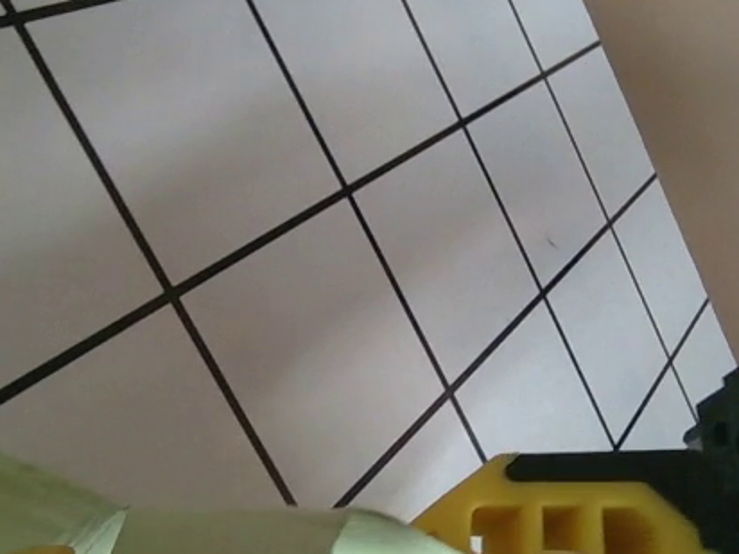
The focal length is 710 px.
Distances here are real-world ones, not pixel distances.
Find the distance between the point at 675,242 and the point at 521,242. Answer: 19.2 centimeters
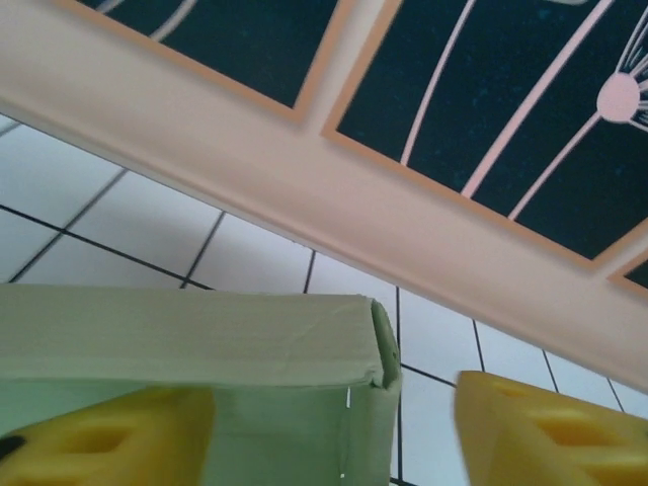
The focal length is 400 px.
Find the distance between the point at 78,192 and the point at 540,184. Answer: 41.8 centimeters
